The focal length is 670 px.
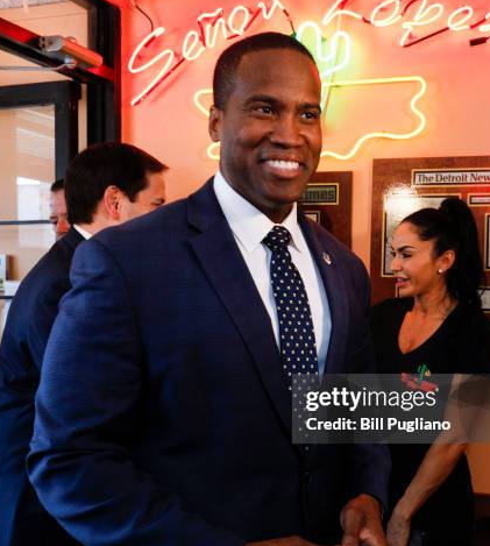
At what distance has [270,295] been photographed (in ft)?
3.91

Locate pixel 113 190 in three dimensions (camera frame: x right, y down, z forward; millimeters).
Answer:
(-445, -279, 2276)

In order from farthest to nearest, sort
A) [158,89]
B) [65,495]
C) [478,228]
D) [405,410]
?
[158,89] → [478,228] → [405,410] → [65,495]

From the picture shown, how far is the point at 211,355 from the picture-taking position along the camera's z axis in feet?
3.44

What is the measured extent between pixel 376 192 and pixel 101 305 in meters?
2.50

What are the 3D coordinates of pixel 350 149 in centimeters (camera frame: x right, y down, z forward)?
(54, -62, 337)

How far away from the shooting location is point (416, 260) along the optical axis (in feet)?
8.45

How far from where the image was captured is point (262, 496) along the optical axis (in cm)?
108

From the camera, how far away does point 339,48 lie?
3373mm

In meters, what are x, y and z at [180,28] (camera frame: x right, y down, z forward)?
(-0.35, -1.34, 3.70)

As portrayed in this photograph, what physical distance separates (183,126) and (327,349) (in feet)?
8.86

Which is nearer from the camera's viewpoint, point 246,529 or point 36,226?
point 246,529

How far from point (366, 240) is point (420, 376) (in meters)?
1.20

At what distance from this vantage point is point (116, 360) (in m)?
0.99

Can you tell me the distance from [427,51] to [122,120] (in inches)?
66.3

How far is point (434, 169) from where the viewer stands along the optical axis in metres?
3.22

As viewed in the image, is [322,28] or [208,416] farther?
[322,28]

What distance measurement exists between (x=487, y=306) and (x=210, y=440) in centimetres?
241

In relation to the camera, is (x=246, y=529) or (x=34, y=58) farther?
(x=34, y=58)

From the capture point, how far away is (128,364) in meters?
1.00

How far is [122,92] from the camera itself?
379 cm

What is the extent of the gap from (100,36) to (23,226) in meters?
1.13

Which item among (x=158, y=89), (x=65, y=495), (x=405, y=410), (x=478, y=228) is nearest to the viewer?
(x=65, y=495)
